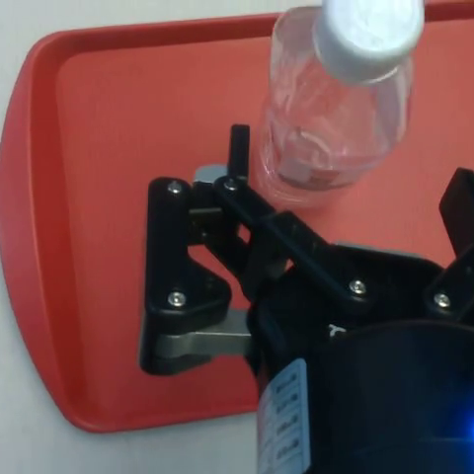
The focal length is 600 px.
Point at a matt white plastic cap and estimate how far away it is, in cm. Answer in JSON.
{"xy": [368, 34], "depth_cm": 20.0}
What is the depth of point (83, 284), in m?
0.393
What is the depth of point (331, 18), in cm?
20.1
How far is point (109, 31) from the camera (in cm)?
40.3
